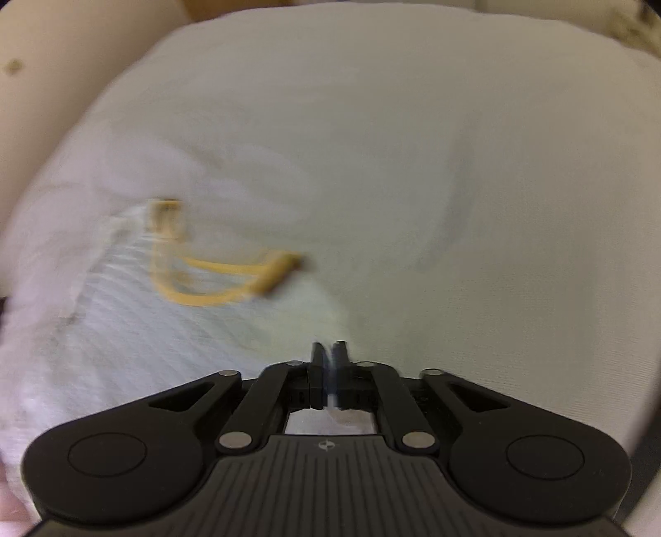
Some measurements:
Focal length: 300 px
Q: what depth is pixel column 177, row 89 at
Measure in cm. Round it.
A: About 52 centimeters.
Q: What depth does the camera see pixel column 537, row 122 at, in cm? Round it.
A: Roughly 26 centimeters from the viewpoint.
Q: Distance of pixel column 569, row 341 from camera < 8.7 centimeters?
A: No
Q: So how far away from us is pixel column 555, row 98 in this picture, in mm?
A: The depth is 261 millimeters.
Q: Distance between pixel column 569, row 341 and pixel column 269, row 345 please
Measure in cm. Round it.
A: Estimated: 27 centimeters.
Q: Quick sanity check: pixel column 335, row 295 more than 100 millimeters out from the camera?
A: Yes
